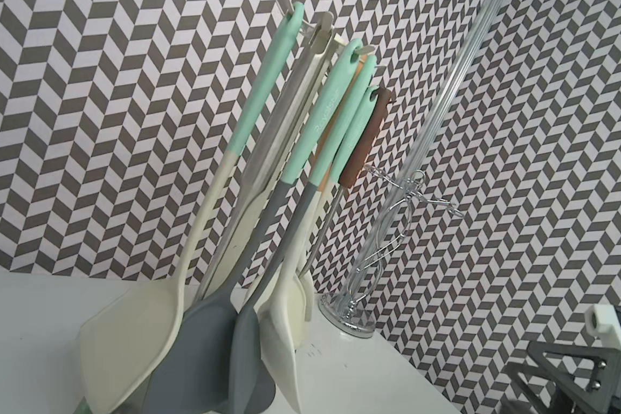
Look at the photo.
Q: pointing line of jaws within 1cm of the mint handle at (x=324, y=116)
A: No.
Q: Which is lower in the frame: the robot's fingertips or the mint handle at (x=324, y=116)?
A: The robot's fingertips.
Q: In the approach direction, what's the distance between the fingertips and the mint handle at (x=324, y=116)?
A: Approximately 0.219m.
